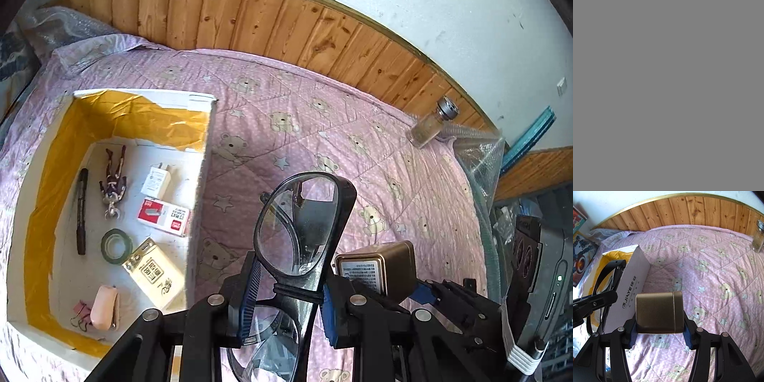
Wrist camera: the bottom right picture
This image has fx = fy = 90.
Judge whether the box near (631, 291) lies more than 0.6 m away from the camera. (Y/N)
N
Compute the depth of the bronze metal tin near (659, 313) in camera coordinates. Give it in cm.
9.0
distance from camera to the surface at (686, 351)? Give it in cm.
20.7
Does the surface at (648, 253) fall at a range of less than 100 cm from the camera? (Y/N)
Y
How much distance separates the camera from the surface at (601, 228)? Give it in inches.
21.0
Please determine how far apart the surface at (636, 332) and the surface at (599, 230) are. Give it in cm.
86.6
